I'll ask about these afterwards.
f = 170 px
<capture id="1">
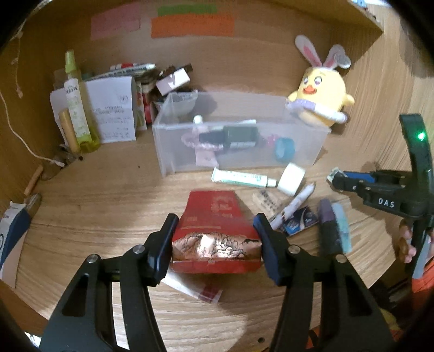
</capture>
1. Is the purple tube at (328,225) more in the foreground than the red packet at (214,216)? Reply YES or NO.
NO
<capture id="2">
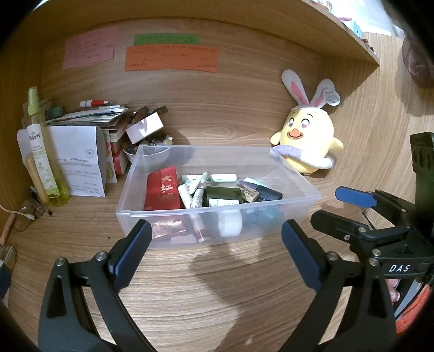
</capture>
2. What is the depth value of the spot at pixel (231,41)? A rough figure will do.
296 mm
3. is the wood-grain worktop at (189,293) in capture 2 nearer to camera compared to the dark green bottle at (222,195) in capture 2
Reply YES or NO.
YES
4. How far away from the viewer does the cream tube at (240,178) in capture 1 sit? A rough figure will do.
214 mm
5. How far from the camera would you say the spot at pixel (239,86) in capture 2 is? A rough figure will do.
366 mm
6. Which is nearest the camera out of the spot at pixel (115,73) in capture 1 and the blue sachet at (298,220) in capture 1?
the blue sachet at (298,220) in capture 1
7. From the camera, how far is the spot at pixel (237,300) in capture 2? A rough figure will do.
146 mm
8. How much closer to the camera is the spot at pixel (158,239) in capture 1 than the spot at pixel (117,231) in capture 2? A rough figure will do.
118 mm
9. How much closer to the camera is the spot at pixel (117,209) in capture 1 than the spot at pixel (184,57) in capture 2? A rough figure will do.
116 mm
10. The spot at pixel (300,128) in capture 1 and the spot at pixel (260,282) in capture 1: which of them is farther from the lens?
the spot at pixel (300,128) in capture 1
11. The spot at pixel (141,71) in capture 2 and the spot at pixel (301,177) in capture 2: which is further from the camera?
the spot at pixel (141,71) in capture 2
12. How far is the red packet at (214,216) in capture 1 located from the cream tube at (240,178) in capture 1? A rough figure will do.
105 mm
